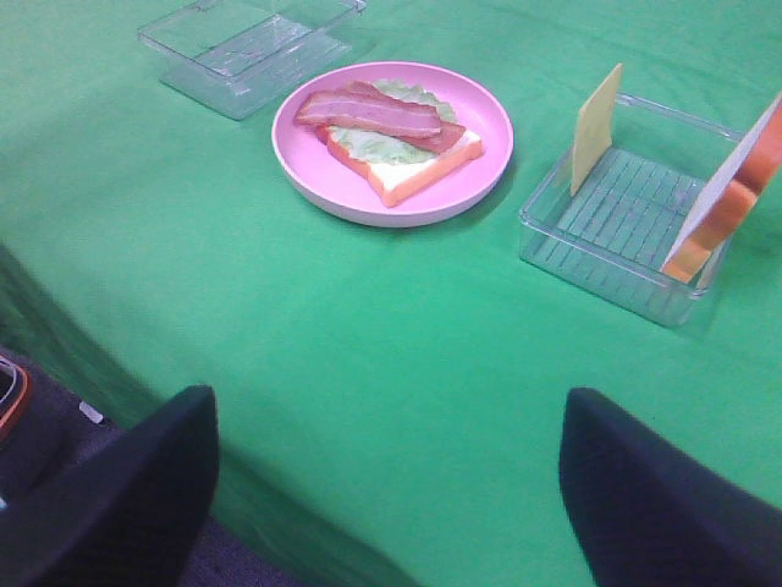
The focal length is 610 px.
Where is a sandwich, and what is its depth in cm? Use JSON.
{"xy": [386, 129], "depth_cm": 51.5}
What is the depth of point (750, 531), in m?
0.073
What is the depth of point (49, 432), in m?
1.133
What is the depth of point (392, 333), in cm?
41.7
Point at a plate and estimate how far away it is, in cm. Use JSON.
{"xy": [335, 188], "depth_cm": 50.4}
